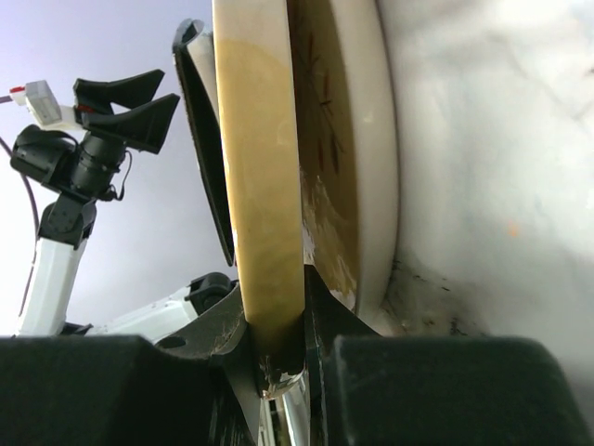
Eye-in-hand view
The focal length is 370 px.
> The spot at pixel (173, 75) — depth? Use m.
~0.784 m
> Camera-to-spot at pixel (289, 308) range? Use m.
~0.090 m
> Find the depth of the spot at pixel (494, 264). Use m.
~0.072 m
> Who's farther from the camera here, the spot at pixel (419, 334) or the spot at pixel (64, 110)?
the spot at pixel (64, 110)
> Less than 0.9 m between the lens and the spot at pixel (35, 282)?
yes
> The spot at pixel (210, 147) is how far from the camera? Use m.
~0.301 m
> What's the 3D distance the spot at pixel (289, 308) to the spot at pixel (64, 110)? Use m.
~0.535 m
